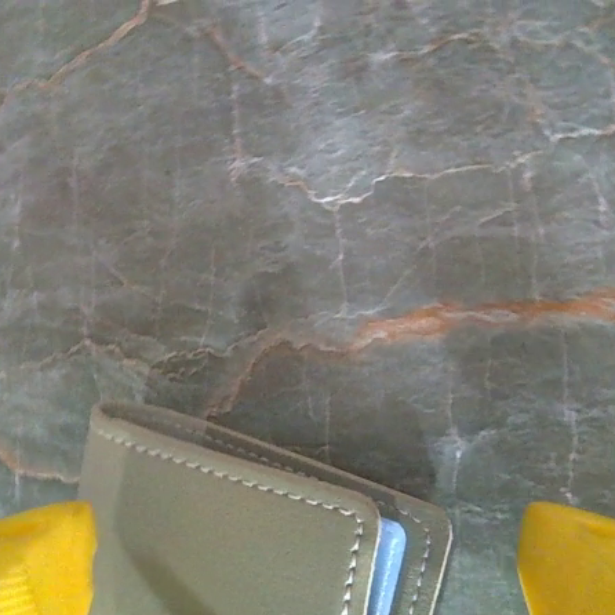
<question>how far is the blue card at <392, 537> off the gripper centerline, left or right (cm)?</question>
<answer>1.4 cm to the right, approximately.</answer>
